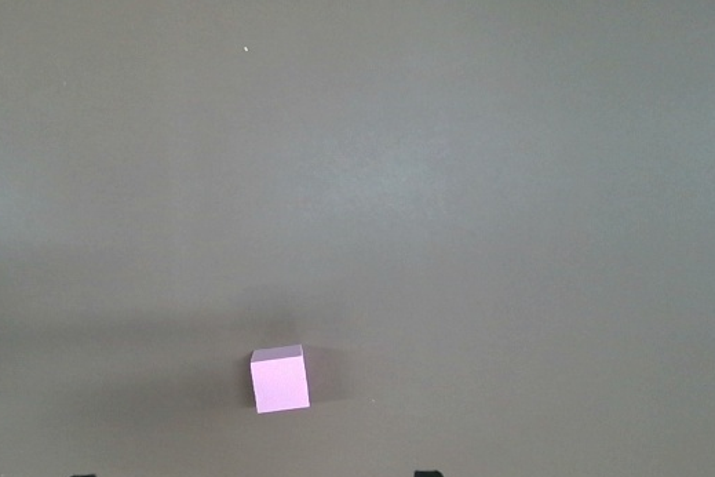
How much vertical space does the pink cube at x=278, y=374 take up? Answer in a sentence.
Its top is 5.6 centimetres up.

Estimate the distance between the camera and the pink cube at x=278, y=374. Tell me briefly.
Maybe 60.5 centimetres.

